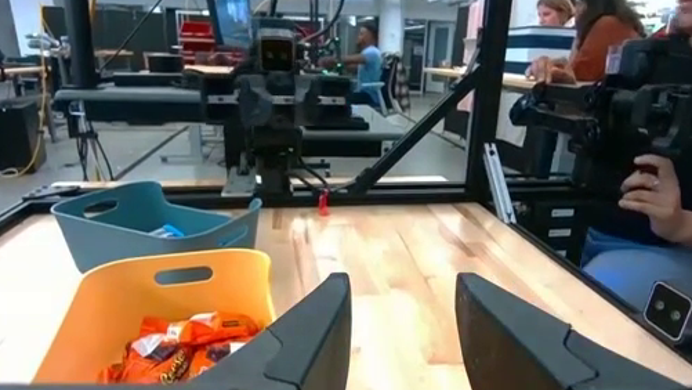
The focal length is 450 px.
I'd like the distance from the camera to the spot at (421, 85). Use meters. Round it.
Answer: About 4.15 m
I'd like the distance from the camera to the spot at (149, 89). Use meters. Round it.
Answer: About 1.12 m
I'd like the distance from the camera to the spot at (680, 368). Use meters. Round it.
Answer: About 0.36 m
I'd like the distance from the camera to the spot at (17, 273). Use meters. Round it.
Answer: About 0.51 m
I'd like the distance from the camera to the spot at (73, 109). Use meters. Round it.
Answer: About 1.06 m
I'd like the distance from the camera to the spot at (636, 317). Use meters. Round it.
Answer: About 0.43 m
